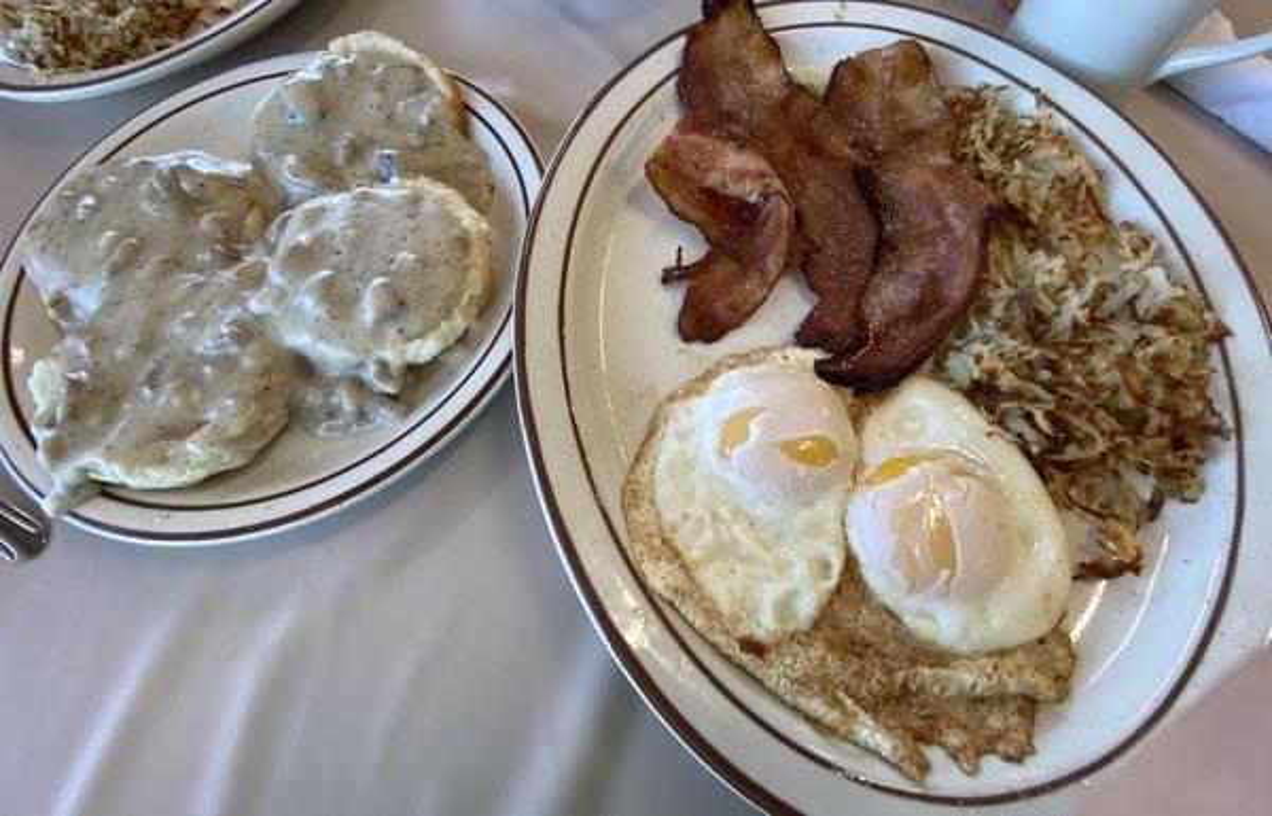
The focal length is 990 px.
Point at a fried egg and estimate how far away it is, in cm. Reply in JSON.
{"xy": [760, 492], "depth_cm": 31.0}
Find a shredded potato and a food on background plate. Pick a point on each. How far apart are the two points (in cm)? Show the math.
Shredded potato: at (1082, 331), depth ~ 33.8 cm
Food on background plate: at (244, 297), depth ~ 33.7 cm
Offset in the image plane ~ 28.4 cm
Depth offset = 33.8 - 33.7 = 0.1 cm
Straight-line distance = sqrt(offset in the image plane**2 + depth offset**2) = sqrt(28.4**2 + 0.1**2) = 28.4 cm
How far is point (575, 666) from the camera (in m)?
0.312
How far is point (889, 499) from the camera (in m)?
0.305
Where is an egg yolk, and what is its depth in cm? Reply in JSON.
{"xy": [933, 526], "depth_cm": 29.9}
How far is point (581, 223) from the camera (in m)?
0.355
